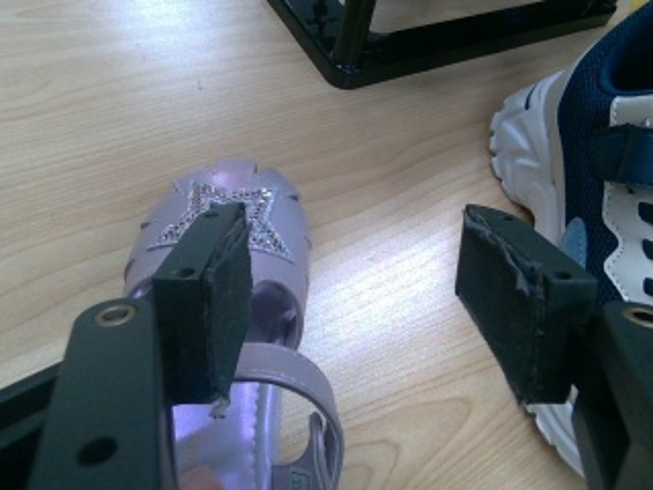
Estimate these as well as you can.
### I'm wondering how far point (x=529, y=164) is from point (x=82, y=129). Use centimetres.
22.8 cm

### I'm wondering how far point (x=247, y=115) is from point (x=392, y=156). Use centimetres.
8.4 cm

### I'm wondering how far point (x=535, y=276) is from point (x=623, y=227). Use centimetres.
11.3 cm

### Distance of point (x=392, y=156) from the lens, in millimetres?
247 mm

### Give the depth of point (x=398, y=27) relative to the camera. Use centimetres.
31.1 cm

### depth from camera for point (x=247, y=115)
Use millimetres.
244 mm

